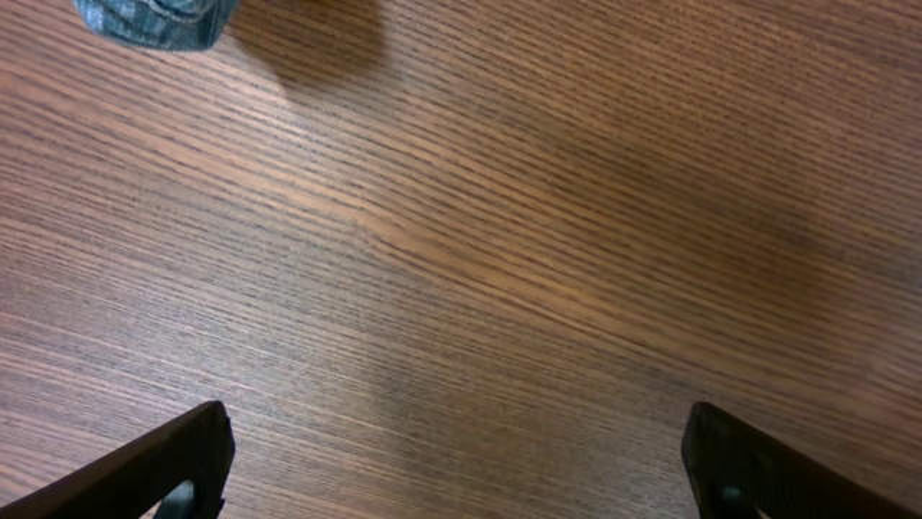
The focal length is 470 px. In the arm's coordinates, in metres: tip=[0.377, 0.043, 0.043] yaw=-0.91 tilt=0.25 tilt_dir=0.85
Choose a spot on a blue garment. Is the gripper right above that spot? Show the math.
Blue garment: pixel (154, 23)
Spot straight below the gripper: (466, 330)
Offset right in the image ~ -0.054 m
Offset up in the image ~ 0.076 m
Image right, in the arm's axes = (cos(yaw), sin(yaw)) = (cos(-0.91), sin(-0.91)) = (0.614, -0.790)
Image up, in the arm's axes = (-sin(yaw), cos(yaw)) = (0.790, 0.614)
Move = offset right * image right + offset up * image up = -0.054 * (0.614, -0.790) + 0.076 * (0.790, 0.614) = (0.027, 0.089) m
New position = tip + move = (0.377, 0.043) + (0.027, 0.089) = (0.404, 0.132) m
Distance to move = sqrt(0.027**2 + 0.089**2) = 0.093 m
Lined up (within 0.02 m)? 0.093 >= 0.02, so no
